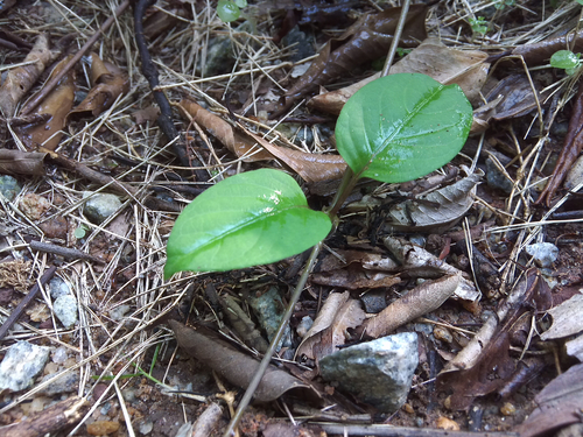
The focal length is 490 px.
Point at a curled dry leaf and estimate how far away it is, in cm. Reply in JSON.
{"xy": [426, 64], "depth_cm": 24.2}
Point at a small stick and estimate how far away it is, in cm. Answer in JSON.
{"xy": [64, 252], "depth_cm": 21.1}
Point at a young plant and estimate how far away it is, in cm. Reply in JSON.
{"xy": [279, 204], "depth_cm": 17.7}
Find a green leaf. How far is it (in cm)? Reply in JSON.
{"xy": [244, 224], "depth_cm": 16.6}
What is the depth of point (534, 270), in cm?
19.5
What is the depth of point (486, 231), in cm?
21.2
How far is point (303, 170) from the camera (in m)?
0.221
